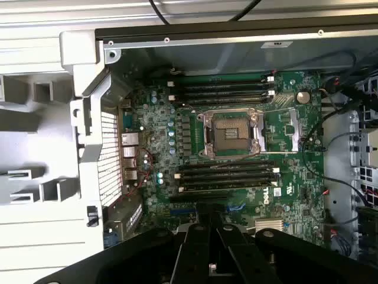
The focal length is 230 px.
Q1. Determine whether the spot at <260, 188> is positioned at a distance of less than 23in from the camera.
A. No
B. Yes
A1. B

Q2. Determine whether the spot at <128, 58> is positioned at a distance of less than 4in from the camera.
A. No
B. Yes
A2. A

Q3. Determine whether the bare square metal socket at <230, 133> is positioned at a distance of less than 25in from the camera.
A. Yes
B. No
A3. A

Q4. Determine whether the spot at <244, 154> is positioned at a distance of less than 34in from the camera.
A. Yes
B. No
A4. A

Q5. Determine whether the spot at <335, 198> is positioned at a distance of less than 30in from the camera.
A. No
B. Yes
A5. B

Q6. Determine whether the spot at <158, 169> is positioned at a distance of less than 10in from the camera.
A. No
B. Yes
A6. A

